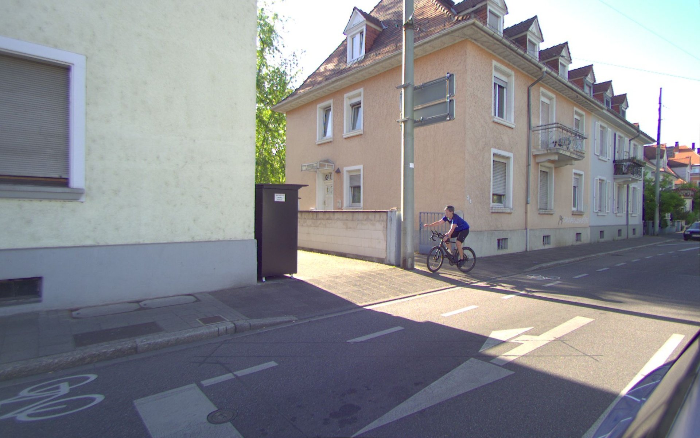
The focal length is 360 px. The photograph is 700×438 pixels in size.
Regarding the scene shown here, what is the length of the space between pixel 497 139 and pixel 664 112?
28221 mm

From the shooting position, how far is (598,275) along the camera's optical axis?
371 inches

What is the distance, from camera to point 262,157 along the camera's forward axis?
28179 mm

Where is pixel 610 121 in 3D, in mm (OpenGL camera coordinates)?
(16416, 5523, -22369)

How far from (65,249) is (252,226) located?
2.96 meters

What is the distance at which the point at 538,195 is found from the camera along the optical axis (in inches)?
622

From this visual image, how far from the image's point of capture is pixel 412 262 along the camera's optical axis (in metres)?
9.58

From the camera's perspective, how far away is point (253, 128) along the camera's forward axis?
720 cm

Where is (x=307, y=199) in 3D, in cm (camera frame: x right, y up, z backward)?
(-200, 78, -1931)

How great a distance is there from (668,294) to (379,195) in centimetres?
974

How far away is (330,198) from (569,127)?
1101 cm

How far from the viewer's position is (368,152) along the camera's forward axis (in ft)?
51.5

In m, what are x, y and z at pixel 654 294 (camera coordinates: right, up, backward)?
(6.13, -1.52, -7.18)

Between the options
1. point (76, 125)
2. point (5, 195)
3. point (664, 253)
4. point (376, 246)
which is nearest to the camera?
point (5, 195)

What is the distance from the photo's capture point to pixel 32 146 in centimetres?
516

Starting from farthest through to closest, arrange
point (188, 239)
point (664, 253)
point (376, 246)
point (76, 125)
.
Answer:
point (664, 253)
point (376, 246)
point (188, 239)
point (76, 125)

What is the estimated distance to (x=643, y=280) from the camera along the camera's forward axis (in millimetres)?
8786

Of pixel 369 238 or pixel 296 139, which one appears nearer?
pixel 369 238

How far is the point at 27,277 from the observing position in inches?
201

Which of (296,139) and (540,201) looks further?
(296,139)

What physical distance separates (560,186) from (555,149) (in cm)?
312

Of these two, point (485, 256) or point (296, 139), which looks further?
point (296, 139)

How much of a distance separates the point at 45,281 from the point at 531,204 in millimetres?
15693
